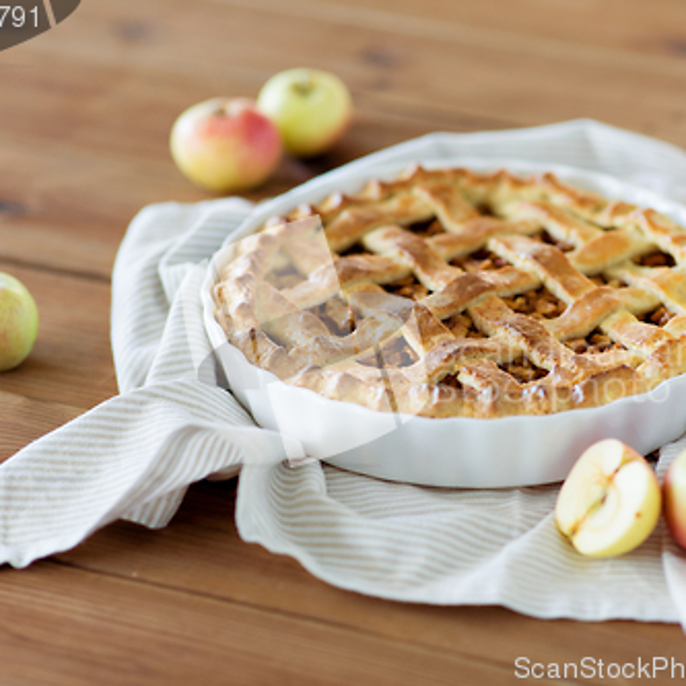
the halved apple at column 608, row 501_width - 5.3 cm
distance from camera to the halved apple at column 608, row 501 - 71.3 cm
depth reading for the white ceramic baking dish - 74.0 cm
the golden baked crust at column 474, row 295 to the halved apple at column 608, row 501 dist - 16.1 cm
